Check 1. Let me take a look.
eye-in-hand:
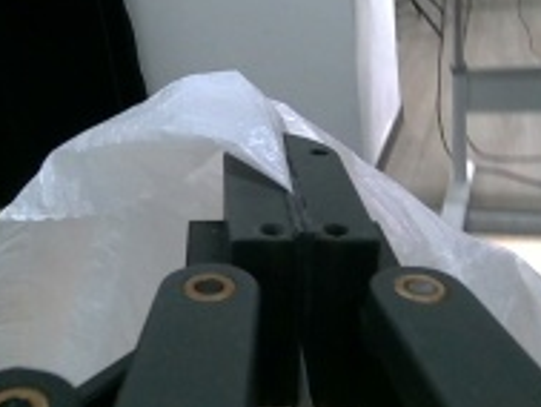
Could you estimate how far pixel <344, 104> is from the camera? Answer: 1.91 metres
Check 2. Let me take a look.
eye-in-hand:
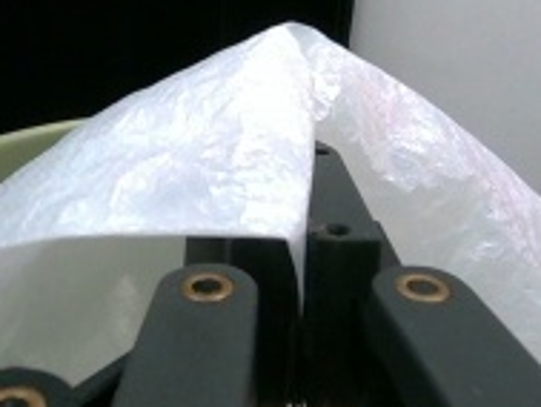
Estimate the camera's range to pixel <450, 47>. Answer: 1.84 metres
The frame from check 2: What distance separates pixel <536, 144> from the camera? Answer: 1.82 metres
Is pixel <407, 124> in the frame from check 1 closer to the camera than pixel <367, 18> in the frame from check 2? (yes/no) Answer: No
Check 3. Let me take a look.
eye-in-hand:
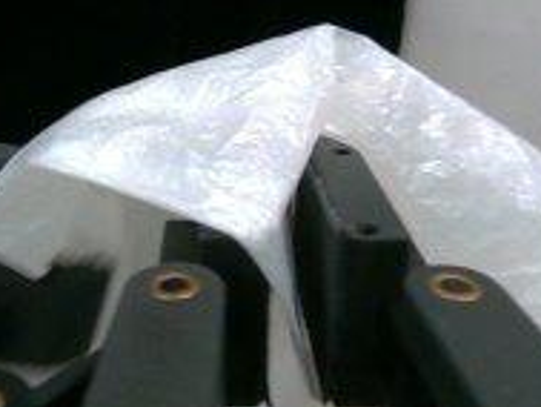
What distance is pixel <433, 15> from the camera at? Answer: 1.89 metres
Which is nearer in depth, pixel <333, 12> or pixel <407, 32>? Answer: Pixel <333, 12>
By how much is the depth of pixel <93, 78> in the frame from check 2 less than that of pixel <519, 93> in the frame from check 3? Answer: 0.31 metres
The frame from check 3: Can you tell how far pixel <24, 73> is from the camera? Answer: 1.30 metres
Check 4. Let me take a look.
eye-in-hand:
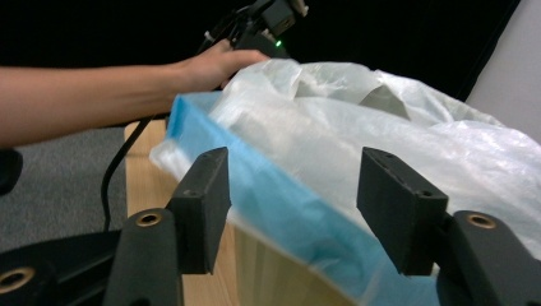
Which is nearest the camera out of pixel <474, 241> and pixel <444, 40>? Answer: Pixel <474, 241>
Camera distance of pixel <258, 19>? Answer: 0.31 metres
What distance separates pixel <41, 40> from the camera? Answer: 0.92 metres
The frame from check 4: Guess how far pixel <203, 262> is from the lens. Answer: 0.08 metres
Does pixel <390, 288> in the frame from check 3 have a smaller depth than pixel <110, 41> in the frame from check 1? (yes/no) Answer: Yes
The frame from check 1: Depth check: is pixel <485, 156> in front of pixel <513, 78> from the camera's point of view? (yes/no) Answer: No
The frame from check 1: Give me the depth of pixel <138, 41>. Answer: 1.98 metres
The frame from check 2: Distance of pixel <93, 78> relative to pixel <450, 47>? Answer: 1.03 metres
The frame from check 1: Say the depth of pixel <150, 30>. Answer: 1.96 metres
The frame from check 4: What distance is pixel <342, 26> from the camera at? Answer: 1.38 metres
